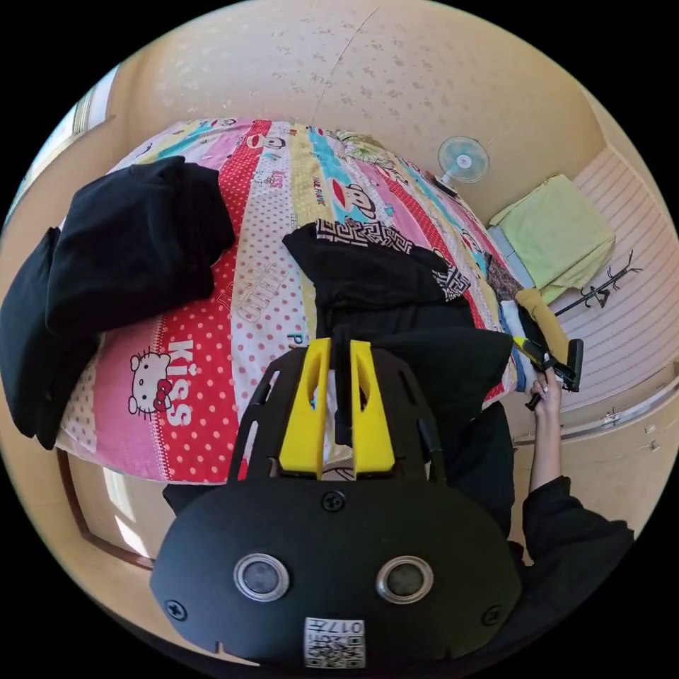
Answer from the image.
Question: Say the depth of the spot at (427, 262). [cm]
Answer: 52.4 cm.

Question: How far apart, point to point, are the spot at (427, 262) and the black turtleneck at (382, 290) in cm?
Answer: 24.8 cm.

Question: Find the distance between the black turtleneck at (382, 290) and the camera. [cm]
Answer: 39.4 cm.

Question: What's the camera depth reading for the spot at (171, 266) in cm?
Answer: 18.2 cm.

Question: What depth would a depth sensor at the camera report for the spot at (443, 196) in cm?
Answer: 102.9 cm.

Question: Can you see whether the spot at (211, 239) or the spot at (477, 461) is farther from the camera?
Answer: The spot at (477, 461).

